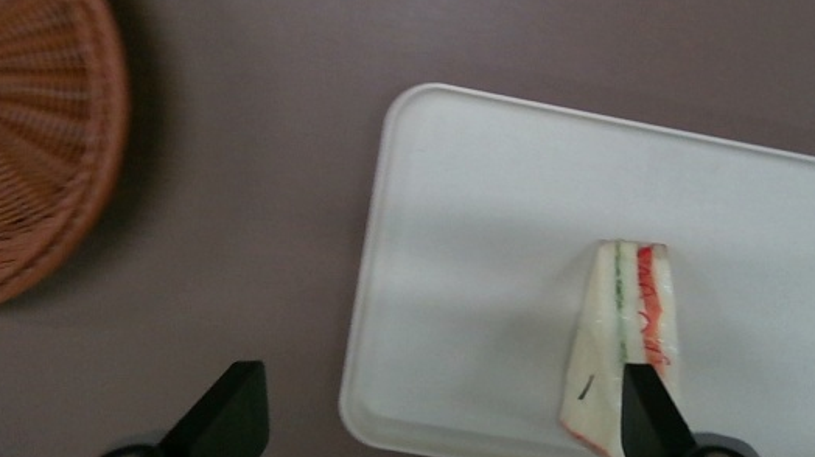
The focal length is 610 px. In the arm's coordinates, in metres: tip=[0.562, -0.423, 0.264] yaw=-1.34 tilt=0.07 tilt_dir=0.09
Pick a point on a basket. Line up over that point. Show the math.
Basket: at (59, 75)
Spot straight below the gripper: (471, 215)
Error right in the picture ≈ -0.268 m
Error up in the picture ≈ 0.099 m
Picture right, in the arm's axes = (cos(yaw), sin(yaw)) = (cos(-1.34), sin(-1.34)) = (0.229, -0.973)
Picture up, in the arm's axes = (-sin(yaw), cos(yaw)) = (0.973, 0.229)
Move = error right × picture right + error up × picture up = -0.268 × (0.229, -0.973) + 0.099 × (0.973, 0.229) = (0.035, 0.283) m
Goal = tip + move = (0.562, -0.423) + (0.035, 0.283) = (0.597, -0.140) m
Length of the move = √(0.035² + 0.283²) = 0.285 m
Lined up to begin with (within 0.02 m)? 0.285 ≥ 0.02, so no
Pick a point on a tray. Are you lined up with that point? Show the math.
Tray: at (498, 191)
Spot straight below the gripper: (471, 215)
Error right in the picture ≈ 0.018 m
Error up in the picture ≈ 0.016 m
Picture right, in the arm's axes = (cos(yaw), sin(yaw)) = (cos(-1.34), sin(-1.34)) = (0.229, -0.973)
Picture up, in the arm's axes = (-sin(yaw), cos(yaw)) = (0.973, 0.229)
Move = error right × picture right + error up × picture up = 0.018 × (0.229, -0.973) + 0.016 × (0.973, 0.229) = (0.020, -0.014) m
Goal = tip + move = (0.562, -0.423) + (0.020, -0.014) = (0.582, -0.437) m
Length of the move = √(0.020² + (-0.014)²) = 0.024 m
Lined up (within 0.02 m)? 0.024 ≥ 0.02, so no
